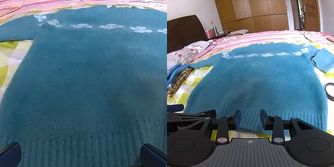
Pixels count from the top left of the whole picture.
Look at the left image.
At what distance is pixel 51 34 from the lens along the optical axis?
1.242ft

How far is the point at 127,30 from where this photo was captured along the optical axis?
0.41 meters

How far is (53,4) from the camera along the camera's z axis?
2.414 feet

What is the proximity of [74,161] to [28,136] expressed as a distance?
6.1cm

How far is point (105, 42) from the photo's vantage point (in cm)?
35.7

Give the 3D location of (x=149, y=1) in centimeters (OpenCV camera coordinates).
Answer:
(30.8, -39.5, 76.0)

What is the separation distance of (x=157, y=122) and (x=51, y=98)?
13.6 cm

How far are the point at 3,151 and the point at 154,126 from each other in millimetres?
149

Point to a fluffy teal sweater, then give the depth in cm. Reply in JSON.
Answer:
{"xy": [104, 79], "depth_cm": 26.8}

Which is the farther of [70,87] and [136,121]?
[70,87]

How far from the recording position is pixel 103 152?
0.570 ft

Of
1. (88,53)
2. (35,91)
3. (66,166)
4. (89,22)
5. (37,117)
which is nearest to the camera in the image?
(66,166)

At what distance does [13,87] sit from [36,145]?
10.3cm

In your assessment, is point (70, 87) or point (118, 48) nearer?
point (70, 87)

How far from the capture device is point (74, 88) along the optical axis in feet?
0.83

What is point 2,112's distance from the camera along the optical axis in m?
0.21

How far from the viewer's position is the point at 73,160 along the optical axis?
170mm

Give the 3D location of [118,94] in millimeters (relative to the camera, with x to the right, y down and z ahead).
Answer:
(46, 14, 241)
